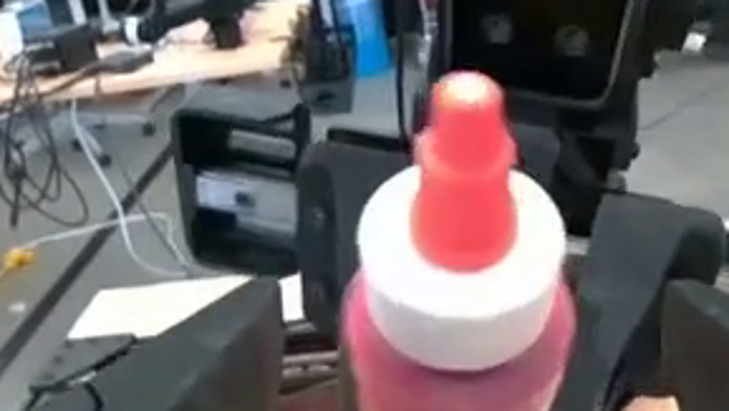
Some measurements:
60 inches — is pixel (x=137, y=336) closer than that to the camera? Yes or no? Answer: yes
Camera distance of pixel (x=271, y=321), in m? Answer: approximately 0.101 meters
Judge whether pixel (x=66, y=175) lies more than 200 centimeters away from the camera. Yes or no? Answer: yes
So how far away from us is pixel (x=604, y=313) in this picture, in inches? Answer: approximately 6.8 inches
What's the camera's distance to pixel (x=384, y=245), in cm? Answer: approximately 11.3 centimeters
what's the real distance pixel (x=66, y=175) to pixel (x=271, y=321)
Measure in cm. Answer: approximately 362.7 centimeters
